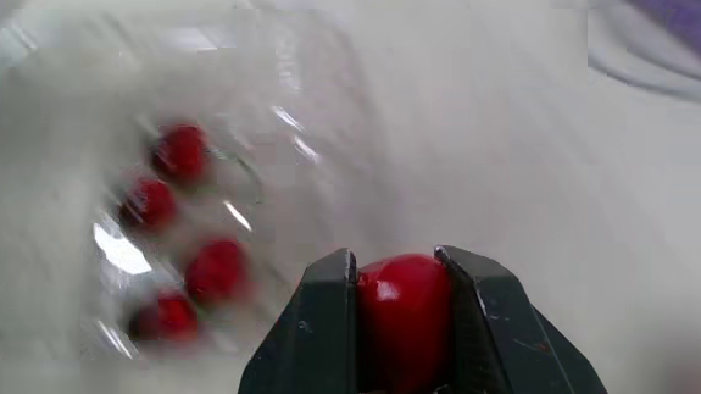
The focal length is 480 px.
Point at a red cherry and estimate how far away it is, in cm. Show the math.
Position in the image: (178, 155)
Opposite edges: (178, 125), (178, 182)
Size in the image = 182 - 125 = 57 px
Physical size ≈ 3.0 cm
Depth = focal length × physical size / size in the image = 480 × 3.0 / 57 = 25.3 cm
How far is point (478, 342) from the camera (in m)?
0.07
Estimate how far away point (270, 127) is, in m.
0.27
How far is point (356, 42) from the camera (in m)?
0.31
